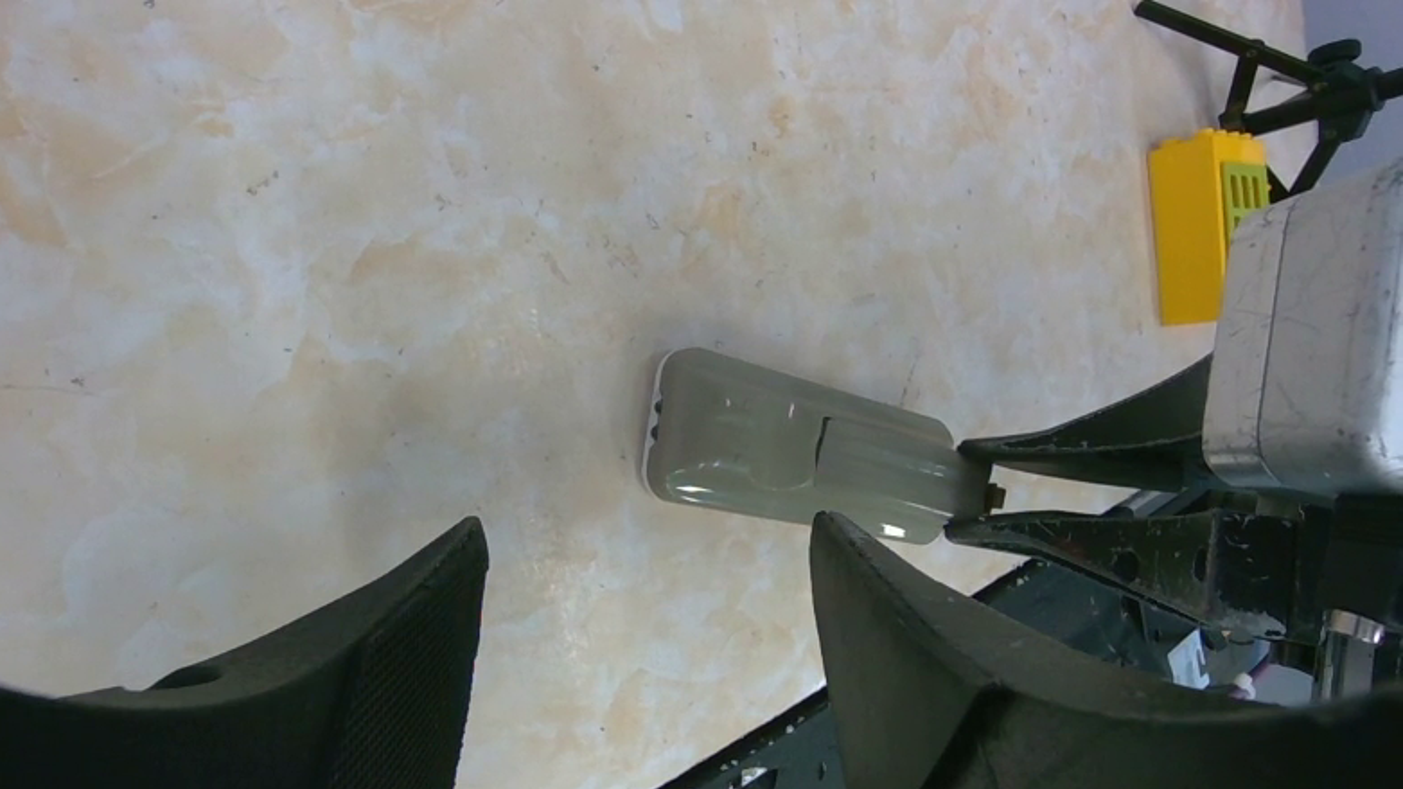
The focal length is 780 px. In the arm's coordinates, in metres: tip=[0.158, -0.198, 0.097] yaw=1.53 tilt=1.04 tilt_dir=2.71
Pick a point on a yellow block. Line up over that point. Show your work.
Yellow block: at (1188, 160)
Spot straight below the gripper: (491, 513)
Offset right in the image ≈ 0.375 m
Offset up in the image ≈ 0.178 m
Image right, in the arm's axes = (cos(yaw), sin(yaw)) = (cos(1.53), sin(1.53)) = (0.041, 0.999)
Image up, in the arm's axes = (-sin(yaw), cos(yaw)) = (-0.999, 0.041)
Move = offset right × image right + offset up × image up = 0.375 × (0.041, 0.999) + 0.178 × (-0.999, 0.041) = (-0.162, 0.382) m
Goal = tip + move = (0.158, -0.198) + (-0.162, 0.382) = (-0.004, 0.184) m
Length of the move = √((-0.162)² + 0.382²) = 0.415 m
Lined up already (within 0.02 m)? 0.415 ≥ 0.02, so no
